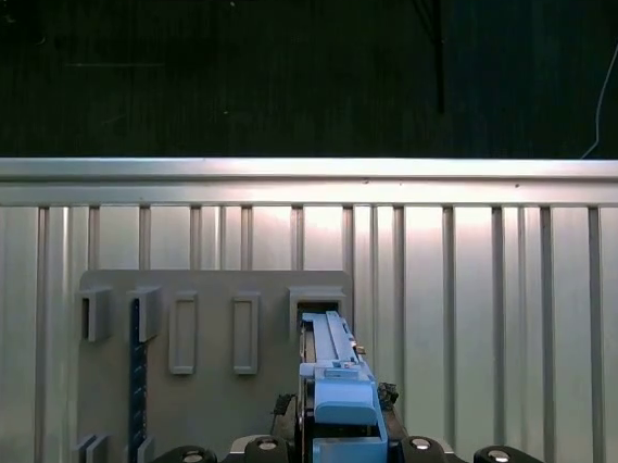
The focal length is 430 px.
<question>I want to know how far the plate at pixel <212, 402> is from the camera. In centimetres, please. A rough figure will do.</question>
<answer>The camera is 32 cm from the plate at pixel <212, 402>.</answer>
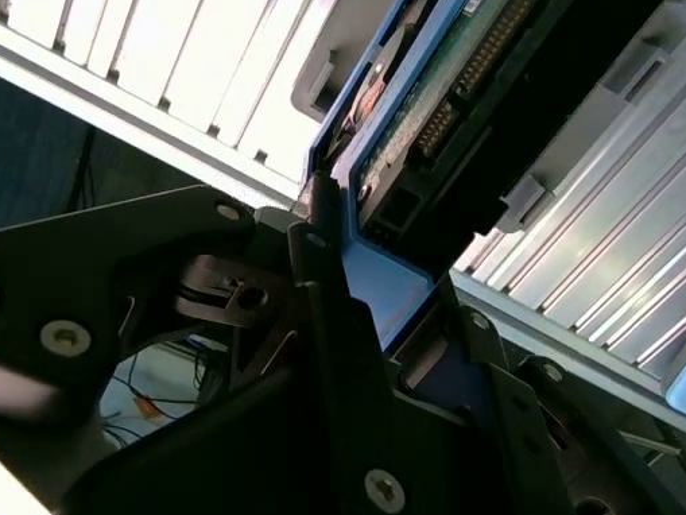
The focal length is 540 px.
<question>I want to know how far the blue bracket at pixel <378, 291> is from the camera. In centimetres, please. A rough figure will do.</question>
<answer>The camera is 14 cm from the blue bracket at pixel <378, 291>.</answer>
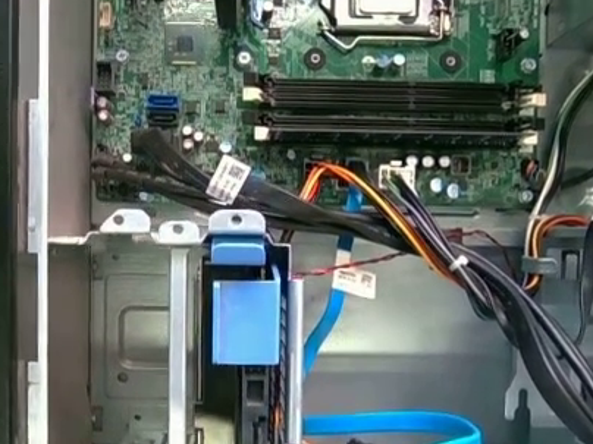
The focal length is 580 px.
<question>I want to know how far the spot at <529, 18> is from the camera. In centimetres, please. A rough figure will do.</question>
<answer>The camera is 34 cm from the spot at <529, 18>.</answer>
